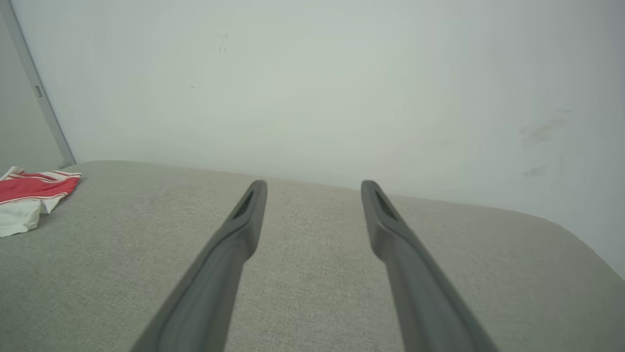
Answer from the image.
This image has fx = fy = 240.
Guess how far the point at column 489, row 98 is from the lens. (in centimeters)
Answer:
about 49.0 centimeters
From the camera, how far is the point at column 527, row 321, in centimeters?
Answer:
about 23.4 centimeters
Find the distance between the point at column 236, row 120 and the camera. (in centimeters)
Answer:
about 64.6 centimeters
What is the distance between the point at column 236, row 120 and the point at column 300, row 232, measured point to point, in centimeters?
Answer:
about 42.3 centimeters
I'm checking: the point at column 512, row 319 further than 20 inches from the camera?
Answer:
nope
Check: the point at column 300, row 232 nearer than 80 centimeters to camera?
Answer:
yep
